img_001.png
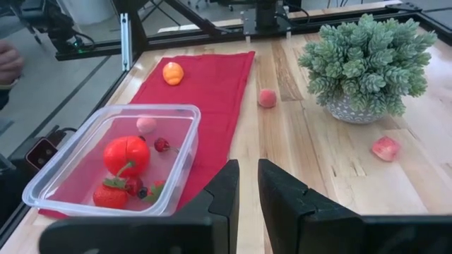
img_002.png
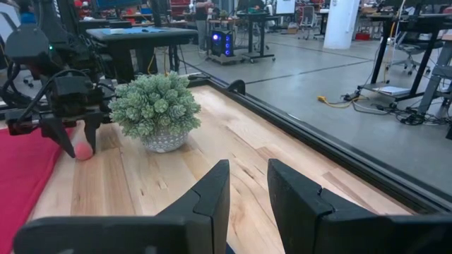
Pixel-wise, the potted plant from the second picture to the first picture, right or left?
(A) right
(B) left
(A)
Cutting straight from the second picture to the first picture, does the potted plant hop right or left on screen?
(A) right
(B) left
(A)
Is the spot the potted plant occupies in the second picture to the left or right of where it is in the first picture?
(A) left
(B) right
(A)
